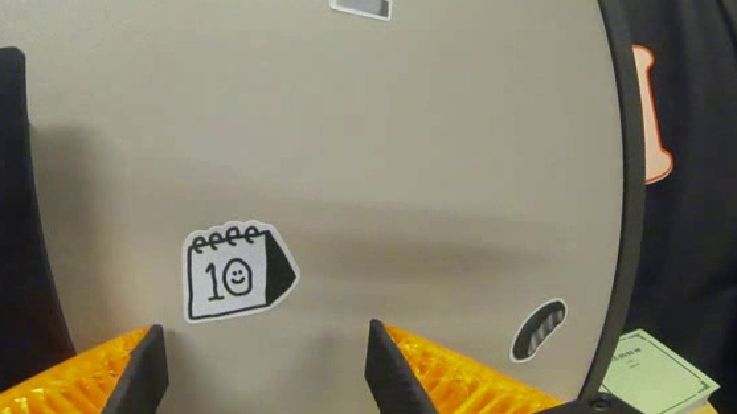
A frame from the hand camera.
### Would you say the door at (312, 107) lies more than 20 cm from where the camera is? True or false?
False

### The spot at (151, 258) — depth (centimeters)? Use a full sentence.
The estimated depth of the spot at (151, 258) from the camera is 12.9 cm.

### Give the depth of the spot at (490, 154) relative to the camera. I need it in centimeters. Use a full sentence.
Relative to the camera, the spot at (490, 154) sits at a depth of 18.2 cm.

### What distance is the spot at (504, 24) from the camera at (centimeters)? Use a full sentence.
The camera depth at the spot at (504, 24) is 18.2 cm.

